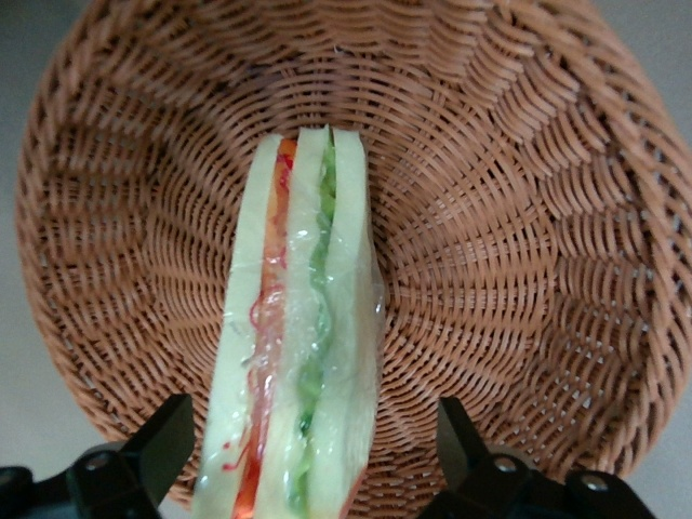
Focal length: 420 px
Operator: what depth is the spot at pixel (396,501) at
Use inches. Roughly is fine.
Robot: Close to 9 inches.
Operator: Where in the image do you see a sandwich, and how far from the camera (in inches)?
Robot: (303,346), 5 inches
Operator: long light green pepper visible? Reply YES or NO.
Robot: NO.
